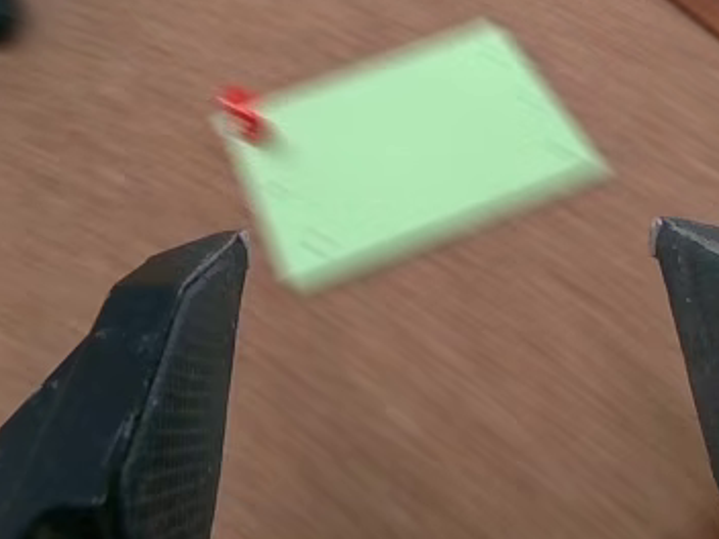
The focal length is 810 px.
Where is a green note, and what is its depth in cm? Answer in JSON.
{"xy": [393, 156], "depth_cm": 18.5}
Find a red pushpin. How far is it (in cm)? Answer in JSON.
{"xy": [237, 105], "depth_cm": 18.8}
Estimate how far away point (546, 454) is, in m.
0.14
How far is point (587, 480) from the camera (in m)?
0.14
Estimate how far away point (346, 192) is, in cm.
17.9
